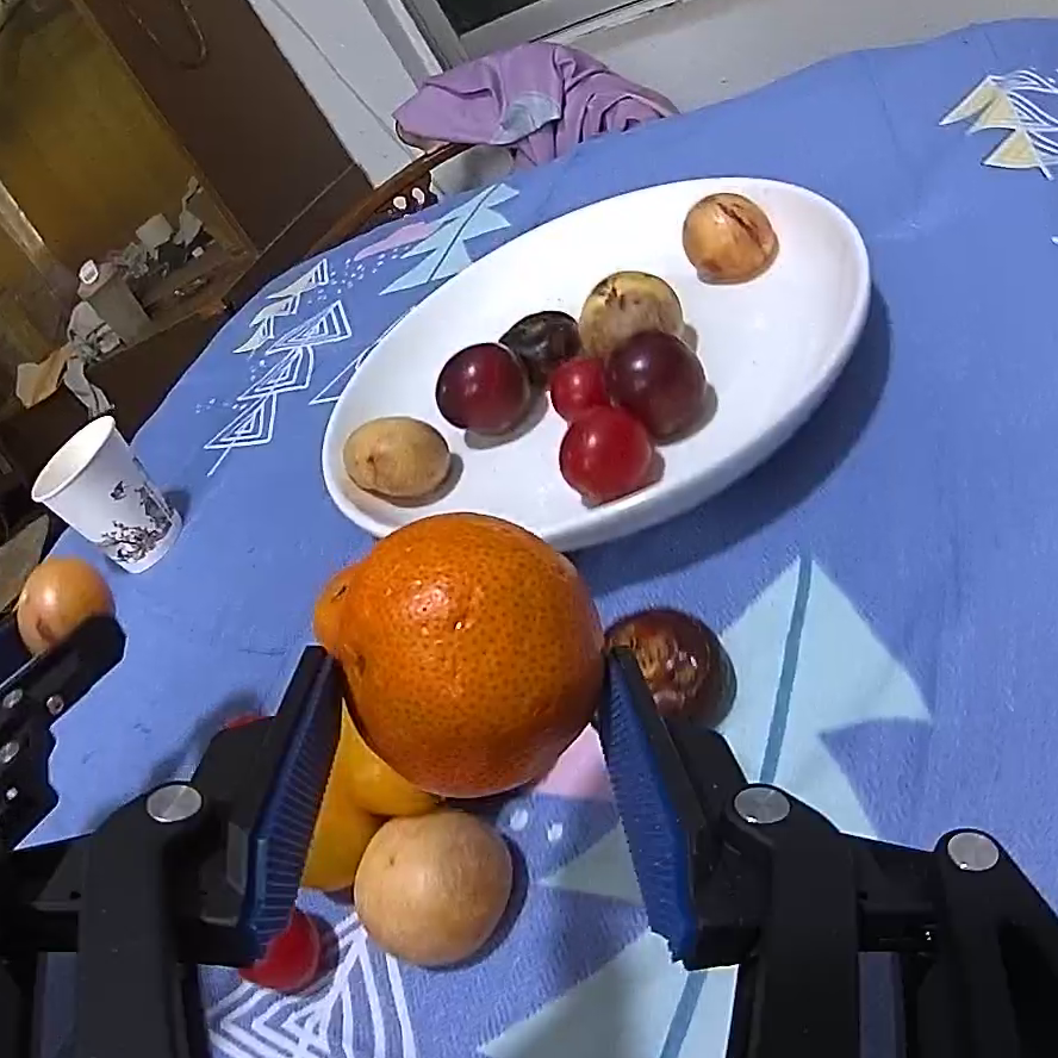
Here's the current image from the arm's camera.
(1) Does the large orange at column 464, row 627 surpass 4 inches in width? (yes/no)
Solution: no
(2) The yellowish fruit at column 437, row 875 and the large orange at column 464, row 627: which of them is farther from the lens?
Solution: the yellowish fruit
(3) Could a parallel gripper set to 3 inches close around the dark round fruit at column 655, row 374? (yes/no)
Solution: yes
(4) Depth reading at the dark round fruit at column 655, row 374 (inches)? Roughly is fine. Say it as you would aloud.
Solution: ten inches
